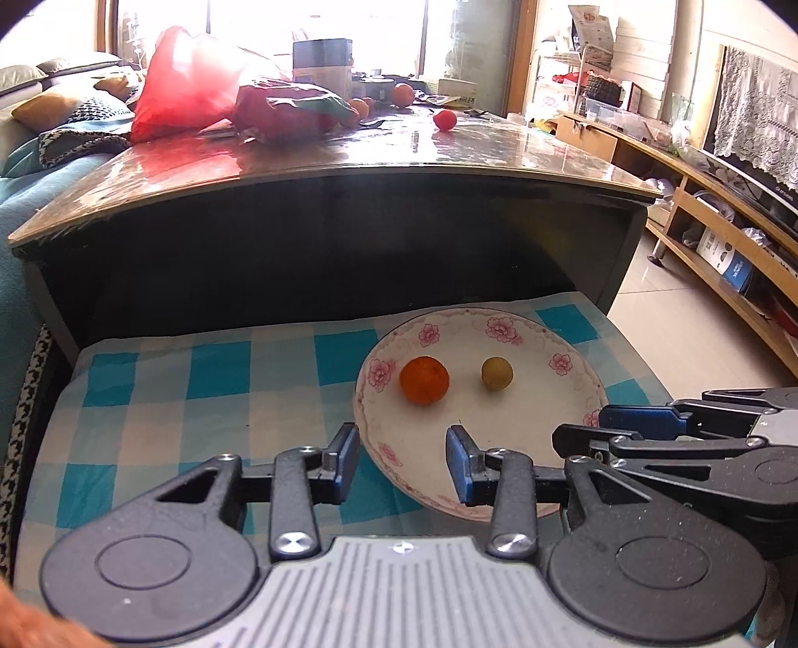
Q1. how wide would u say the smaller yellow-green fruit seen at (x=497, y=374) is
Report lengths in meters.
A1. Somewhere near 0.025 meters.

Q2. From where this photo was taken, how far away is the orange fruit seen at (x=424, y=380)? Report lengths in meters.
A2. Depth: 0.256 meters.

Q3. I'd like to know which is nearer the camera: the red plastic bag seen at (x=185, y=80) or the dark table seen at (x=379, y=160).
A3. The dark table.

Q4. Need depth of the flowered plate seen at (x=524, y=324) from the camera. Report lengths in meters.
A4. The depth is 0.299 meters.

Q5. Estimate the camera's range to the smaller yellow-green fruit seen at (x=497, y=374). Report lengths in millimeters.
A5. Depth: 271 millimeters.

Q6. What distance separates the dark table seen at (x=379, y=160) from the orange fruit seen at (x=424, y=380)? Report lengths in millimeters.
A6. 163 millimeters or so.

